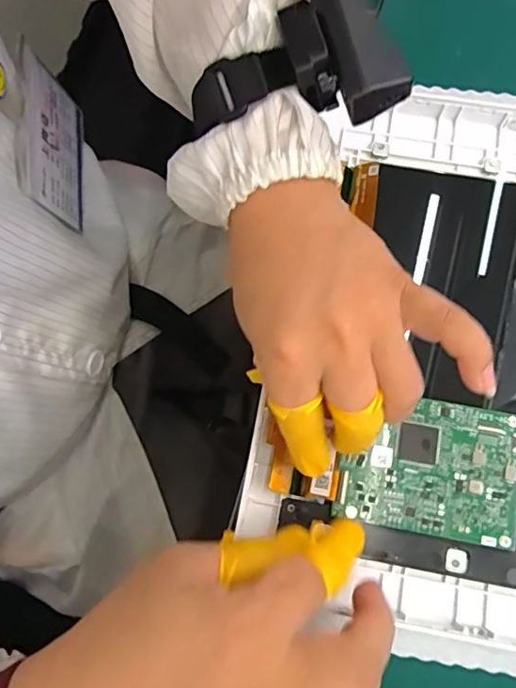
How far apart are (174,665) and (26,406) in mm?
183

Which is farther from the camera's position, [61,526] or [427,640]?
[61,526]

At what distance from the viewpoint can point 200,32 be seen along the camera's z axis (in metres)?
0.240

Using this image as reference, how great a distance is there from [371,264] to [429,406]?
0.325 ft

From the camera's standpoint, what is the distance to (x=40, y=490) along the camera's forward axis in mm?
436

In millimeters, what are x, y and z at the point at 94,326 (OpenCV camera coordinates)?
(-114, -12, 367)

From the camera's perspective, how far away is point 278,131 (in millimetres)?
232

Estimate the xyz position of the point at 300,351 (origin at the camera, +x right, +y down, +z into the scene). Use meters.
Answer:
(0.017, 0.003, 0.212)

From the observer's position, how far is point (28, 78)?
315 mm

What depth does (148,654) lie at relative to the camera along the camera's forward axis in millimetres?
196

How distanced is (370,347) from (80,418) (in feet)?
0.790

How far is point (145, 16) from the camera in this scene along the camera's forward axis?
0.818ft

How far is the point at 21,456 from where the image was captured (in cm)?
31.8

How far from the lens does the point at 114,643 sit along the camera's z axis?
201mm

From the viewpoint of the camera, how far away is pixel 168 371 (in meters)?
0.558

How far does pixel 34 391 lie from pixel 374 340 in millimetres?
215

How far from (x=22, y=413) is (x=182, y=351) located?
23.4cm

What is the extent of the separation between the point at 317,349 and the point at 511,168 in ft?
0.694

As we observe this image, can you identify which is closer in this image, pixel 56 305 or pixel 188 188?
pixel 188 188

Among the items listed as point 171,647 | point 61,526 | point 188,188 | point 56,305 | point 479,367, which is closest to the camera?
point 171,647

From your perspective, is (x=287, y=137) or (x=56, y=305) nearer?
(x=287, y=137)

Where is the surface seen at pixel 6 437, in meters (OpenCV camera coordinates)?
(-0.144, 0.053, 0.302)

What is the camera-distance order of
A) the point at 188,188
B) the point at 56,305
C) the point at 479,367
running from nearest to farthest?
the point at 479,367, the point at 188,188, the point at 56,305
